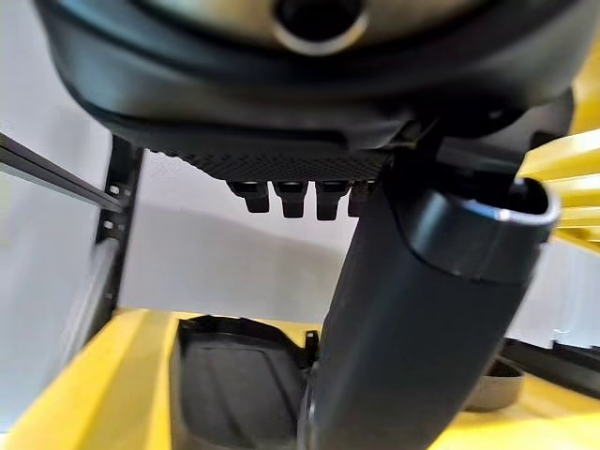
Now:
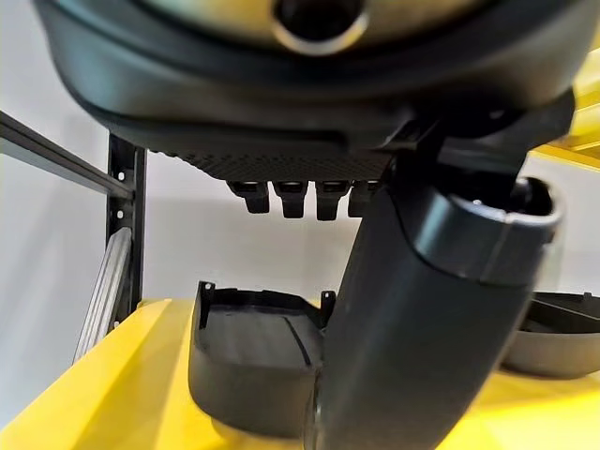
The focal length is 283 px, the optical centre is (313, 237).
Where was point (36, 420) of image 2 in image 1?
[51, 420]
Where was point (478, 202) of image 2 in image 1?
on the gripper
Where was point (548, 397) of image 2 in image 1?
[464, 425]
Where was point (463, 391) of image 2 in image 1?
on the gripper
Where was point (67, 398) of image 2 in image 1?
[73, 403]
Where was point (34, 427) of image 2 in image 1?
[50, 426]
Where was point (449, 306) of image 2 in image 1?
on the gripper
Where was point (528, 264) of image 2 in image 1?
on the gripper
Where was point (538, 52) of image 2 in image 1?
on the gripper
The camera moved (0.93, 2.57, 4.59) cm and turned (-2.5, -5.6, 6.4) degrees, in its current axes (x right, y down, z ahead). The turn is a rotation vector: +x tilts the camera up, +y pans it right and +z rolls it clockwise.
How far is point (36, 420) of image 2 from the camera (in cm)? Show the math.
In image 1: (51, 420)
Lens distortion: small
Corrected for the turn = (51, 420) rotated by (2.5, 5.6, -6.4) degrees = (123, 414)
Disparity in x = 123 − 36 = 87 px
Pixels from centre = 123 − 313 = -190 px
Depth = (focal length × move right − pixels from centre × move ahead) ÷ disparity = (283 × 0.93 − (-190) × 4.59) ÷ 87 = (263.19 − (-872.1)) ÷ 87 = 1135.29 ÷ 87 = 13.0 cm
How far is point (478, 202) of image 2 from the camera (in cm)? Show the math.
In image 1: it moves with the camera, so can't triangulate
Estimated depth ≈ 5.7 cm
